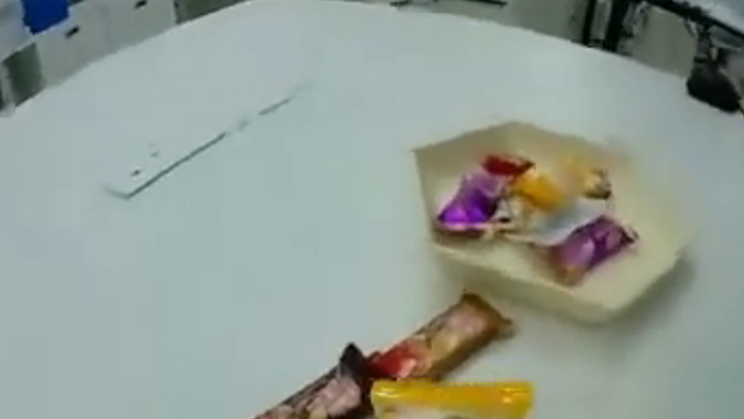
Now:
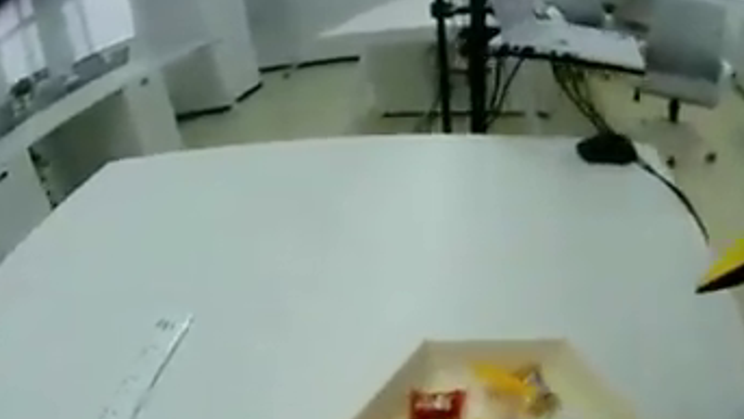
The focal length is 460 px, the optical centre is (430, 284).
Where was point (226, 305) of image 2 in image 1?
[347, 85]
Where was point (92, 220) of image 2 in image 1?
[234, 27]
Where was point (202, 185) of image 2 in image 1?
[347, 22]
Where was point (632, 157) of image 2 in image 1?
[735, 107]
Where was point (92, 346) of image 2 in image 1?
[211, 92]
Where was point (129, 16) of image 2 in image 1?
out of view
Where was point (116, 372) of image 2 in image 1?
[229, 107]
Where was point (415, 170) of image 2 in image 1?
[539, 54]
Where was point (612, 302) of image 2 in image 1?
[680, 173]
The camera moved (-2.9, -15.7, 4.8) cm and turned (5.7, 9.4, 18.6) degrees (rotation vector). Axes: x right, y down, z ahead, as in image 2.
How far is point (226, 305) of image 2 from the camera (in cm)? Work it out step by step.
Match in image 1: (347, 85)
Lens distortion: too large to triangulate
Depth ~ 46.3 cm
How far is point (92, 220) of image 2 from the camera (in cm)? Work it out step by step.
Match in image 1: (234, 27)
Lens distortion: too large to triangulate
Depth ~ 67.6 cm
